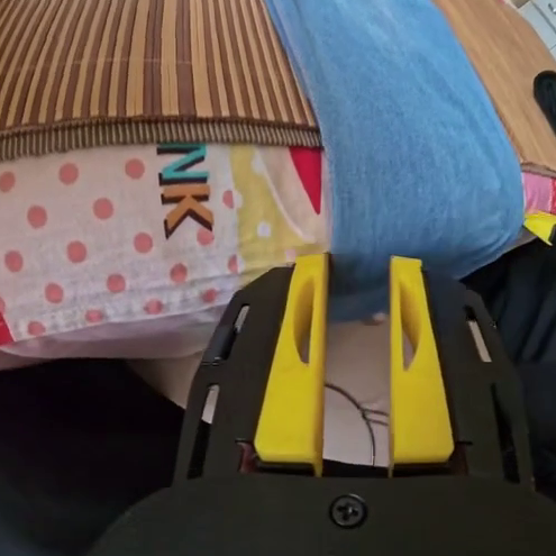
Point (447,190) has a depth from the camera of 25.1 centimeters.
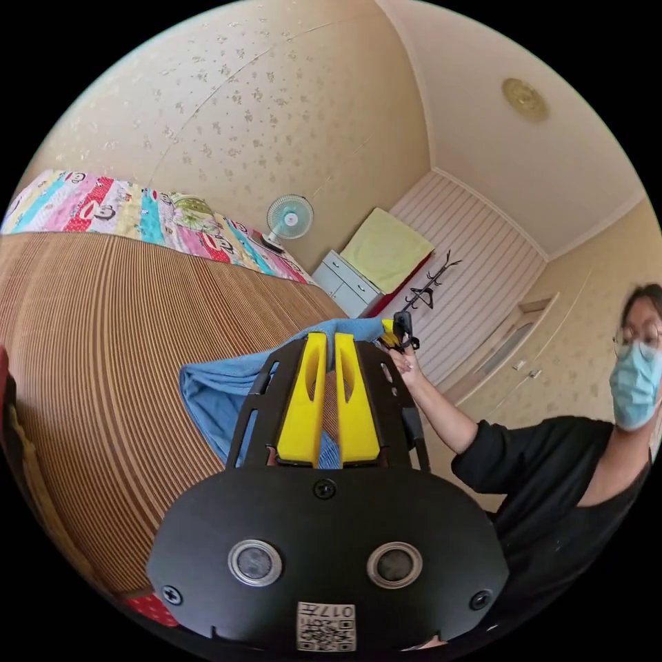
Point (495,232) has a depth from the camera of 203.6 centimeters.
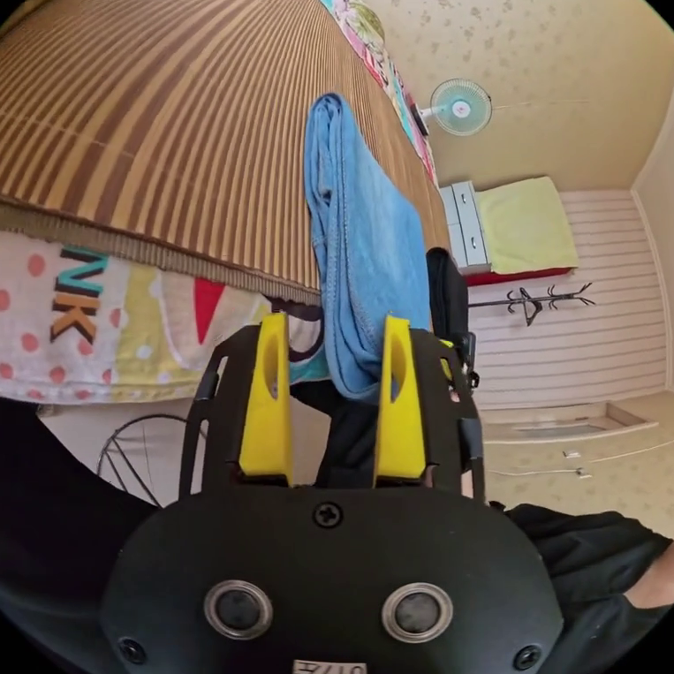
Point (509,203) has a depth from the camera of 204.5 centimeters.
